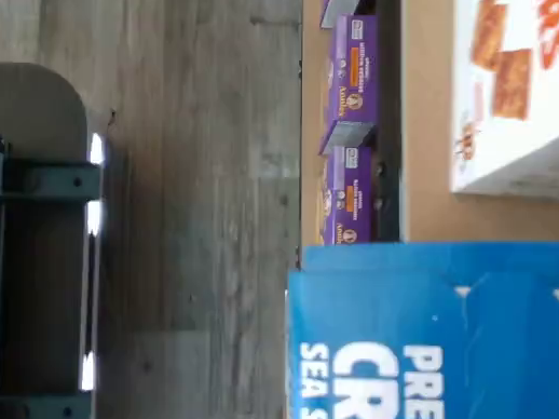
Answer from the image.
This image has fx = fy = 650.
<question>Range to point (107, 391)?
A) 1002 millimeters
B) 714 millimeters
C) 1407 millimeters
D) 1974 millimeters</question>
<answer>A) 1002 millimeters</answer>
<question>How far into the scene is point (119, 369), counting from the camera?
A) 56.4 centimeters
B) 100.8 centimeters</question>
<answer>B) 100.8 centimeters</answer>
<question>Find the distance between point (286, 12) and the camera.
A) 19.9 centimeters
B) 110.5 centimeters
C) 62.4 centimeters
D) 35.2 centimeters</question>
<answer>B) 110.5 centimeters</answer>
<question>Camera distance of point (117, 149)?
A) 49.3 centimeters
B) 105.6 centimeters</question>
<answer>B) 105.6 centimeters</answer>
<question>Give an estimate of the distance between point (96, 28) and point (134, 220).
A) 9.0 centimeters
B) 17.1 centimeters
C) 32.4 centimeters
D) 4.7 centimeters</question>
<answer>C) 32.4 centimeters</answer>
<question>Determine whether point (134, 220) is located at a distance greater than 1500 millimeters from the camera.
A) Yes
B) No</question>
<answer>B) No</answer>
